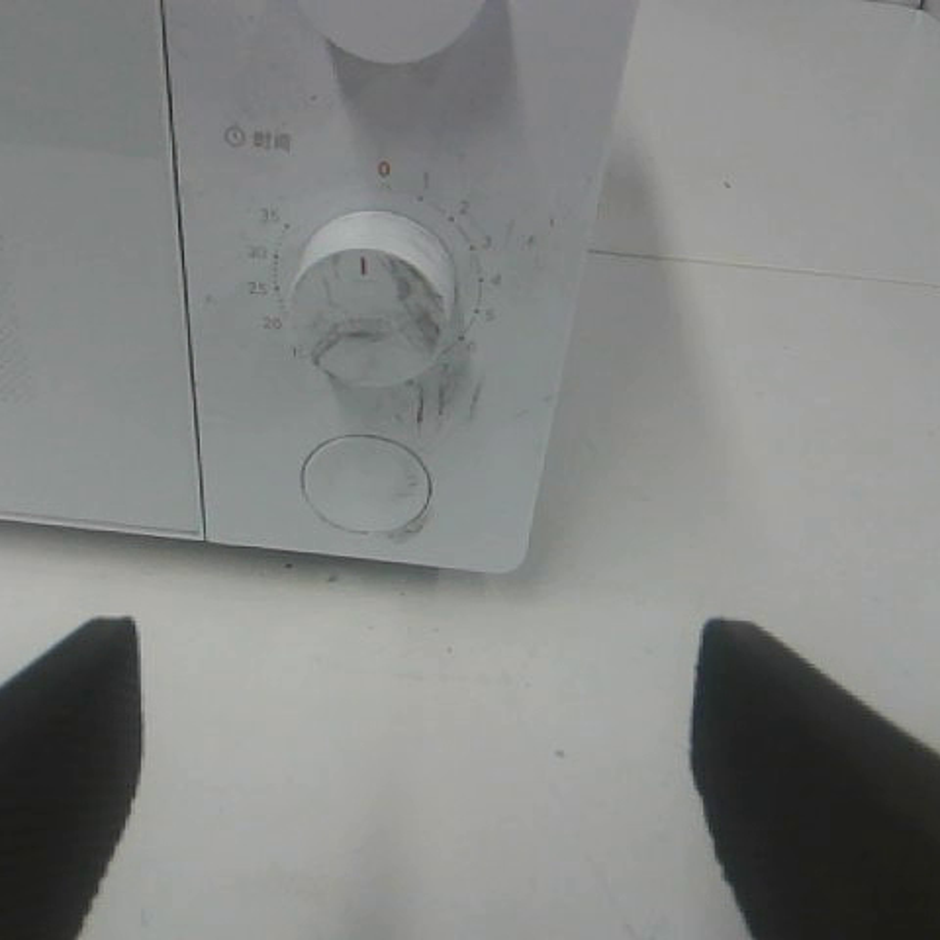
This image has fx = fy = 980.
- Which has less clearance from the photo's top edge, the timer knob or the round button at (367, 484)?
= the timer knob
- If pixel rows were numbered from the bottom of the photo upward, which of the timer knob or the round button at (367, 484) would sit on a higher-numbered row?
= the timer knob
